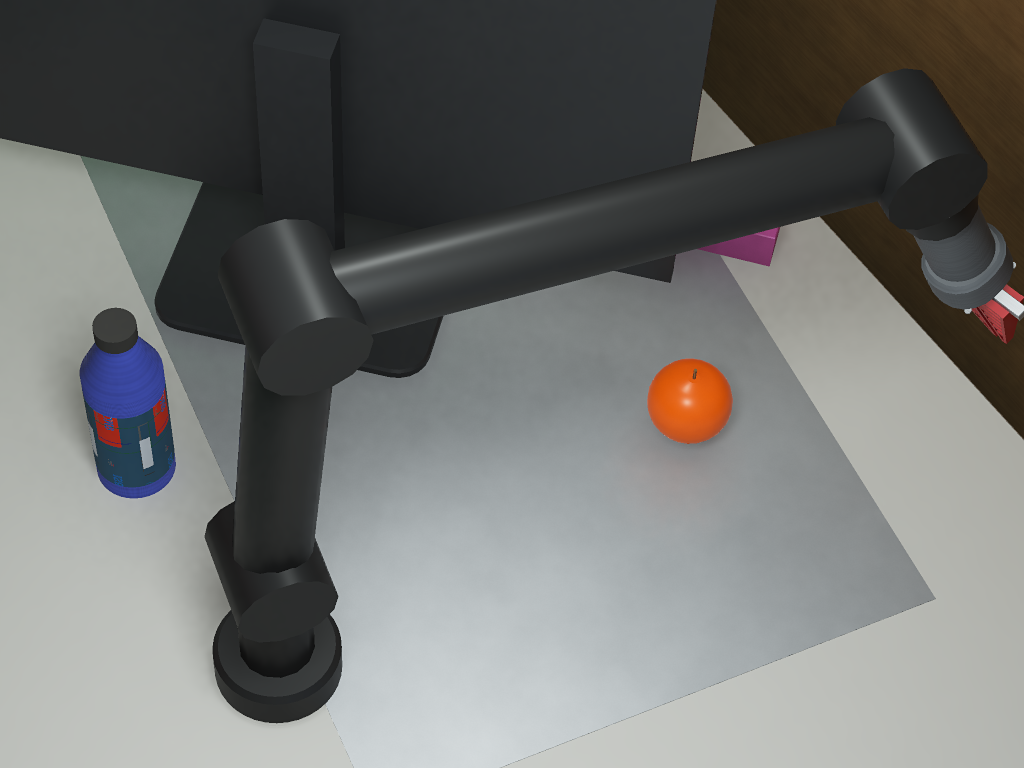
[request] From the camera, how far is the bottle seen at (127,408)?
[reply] Roughly 1.63 m.
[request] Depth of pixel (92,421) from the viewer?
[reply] That's 1.65 m.
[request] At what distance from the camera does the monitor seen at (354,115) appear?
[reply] It's about 1.68 m away.
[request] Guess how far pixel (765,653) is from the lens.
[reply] Maybe 1.67 m.
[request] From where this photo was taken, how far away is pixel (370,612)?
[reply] Roughly 1.67 m.
